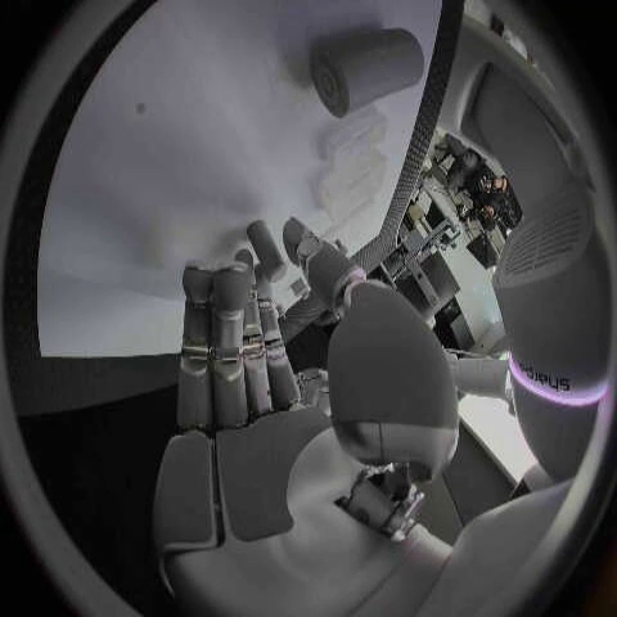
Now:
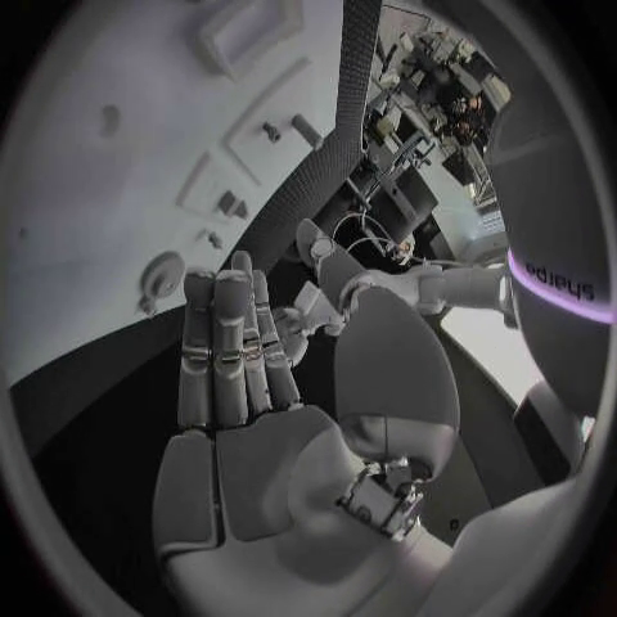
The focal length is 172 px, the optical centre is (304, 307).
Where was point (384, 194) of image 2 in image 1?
[410, 277]
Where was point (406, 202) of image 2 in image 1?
[430, 286]
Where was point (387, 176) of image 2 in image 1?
[414, 259]
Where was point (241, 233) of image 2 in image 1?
[293, 302]
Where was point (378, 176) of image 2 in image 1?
[406, 259]
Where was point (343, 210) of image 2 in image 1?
hidden
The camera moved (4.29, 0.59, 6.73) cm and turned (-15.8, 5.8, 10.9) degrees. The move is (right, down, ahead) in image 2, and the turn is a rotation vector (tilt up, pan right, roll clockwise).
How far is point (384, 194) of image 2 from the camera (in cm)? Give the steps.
Same point in image 1: (410, 277)
Lens distortion: too large to triangulate
Depth ≈ 104.2 cm
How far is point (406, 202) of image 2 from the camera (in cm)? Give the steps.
Same point in image 1: (430, 286)
Lens distortion: too large to triangulate
Depth ≈ 97.0 cm
